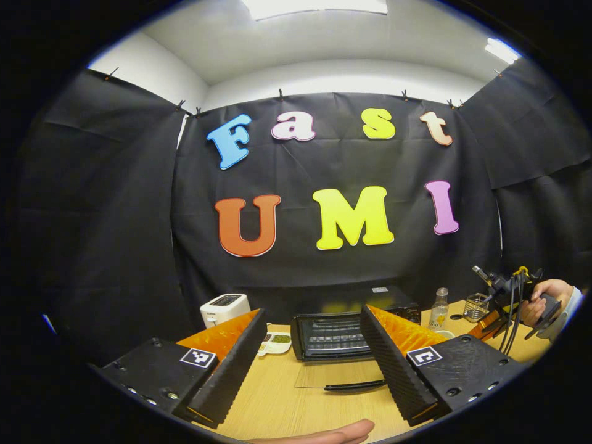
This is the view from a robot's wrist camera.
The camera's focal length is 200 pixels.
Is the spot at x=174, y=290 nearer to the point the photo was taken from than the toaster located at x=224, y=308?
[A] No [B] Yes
A
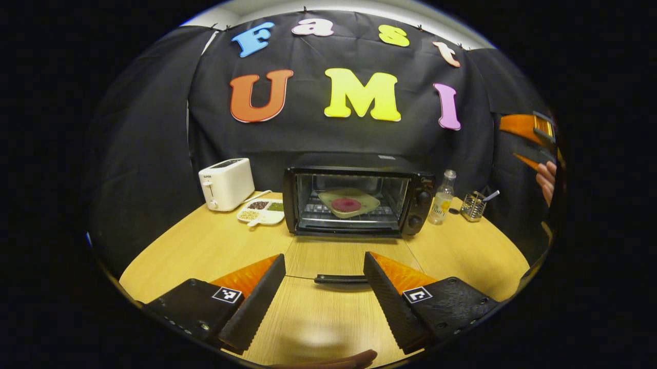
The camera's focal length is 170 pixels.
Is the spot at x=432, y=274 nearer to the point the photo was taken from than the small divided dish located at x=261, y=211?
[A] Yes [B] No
A
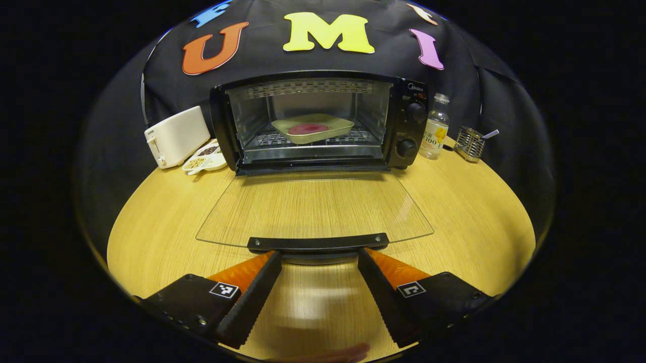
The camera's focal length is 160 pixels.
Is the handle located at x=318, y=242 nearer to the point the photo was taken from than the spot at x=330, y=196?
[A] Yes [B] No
A
